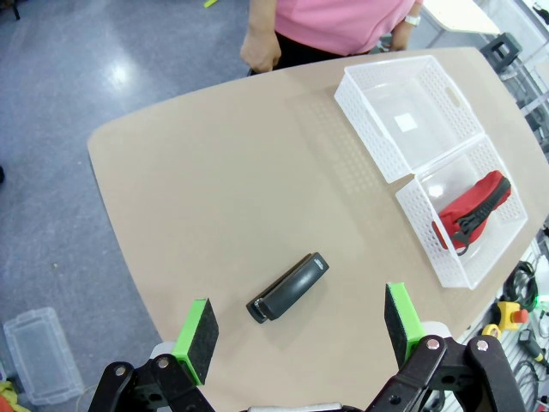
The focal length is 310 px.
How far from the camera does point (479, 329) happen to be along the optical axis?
659 mm

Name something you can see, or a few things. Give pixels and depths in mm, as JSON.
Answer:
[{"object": "pouch", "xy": [469, 214], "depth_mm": 451}, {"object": "stapler", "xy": [288, 287], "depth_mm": 379}]

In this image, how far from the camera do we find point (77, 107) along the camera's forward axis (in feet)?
4.377

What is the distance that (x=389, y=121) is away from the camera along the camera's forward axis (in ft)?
1.878

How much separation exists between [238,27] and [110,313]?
1.782 metres

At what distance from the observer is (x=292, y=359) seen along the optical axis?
1.302 ft

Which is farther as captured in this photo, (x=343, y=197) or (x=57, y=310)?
(x=57, y=310)

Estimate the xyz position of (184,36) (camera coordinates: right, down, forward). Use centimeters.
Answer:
(-55.4, -106.0, 163.5)

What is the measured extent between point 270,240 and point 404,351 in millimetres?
349

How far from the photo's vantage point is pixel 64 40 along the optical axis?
1433 millimetres

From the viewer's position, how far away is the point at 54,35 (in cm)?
142.5

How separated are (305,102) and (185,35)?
1.532m

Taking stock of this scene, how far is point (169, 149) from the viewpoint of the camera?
442 millimetres

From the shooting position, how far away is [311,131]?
0.517m

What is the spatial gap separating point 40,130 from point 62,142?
0.178 meters

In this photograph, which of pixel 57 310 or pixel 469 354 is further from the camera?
pixel 57 310

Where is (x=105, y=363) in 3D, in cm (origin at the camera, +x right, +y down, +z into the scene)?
(-68.6, 61.9, 102.7)

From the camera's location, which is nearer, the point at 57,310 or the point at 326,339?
the point at 326,339
